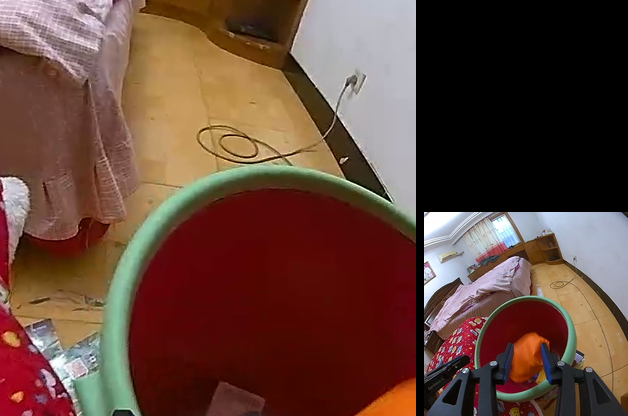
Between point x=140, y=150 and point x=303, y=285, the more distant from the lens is point x=140, y=150.
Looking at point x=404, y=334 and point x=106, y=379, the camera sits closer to point x=106, y=379.
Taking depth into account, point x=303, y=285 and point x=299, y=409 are 144 mm apart.
